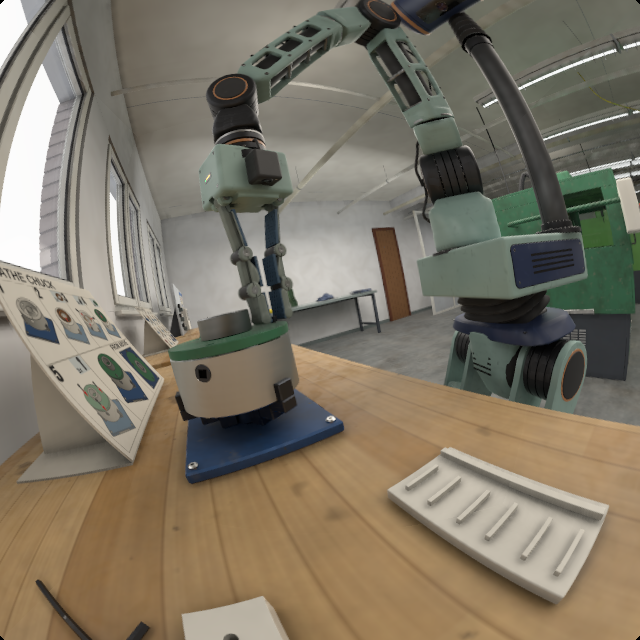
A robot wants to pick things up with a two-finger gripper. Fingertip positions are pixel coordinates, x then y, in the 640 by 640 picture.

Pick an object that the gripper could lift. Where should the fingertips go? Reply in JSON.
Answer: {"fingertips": [[443, 562], [529, 471]]}

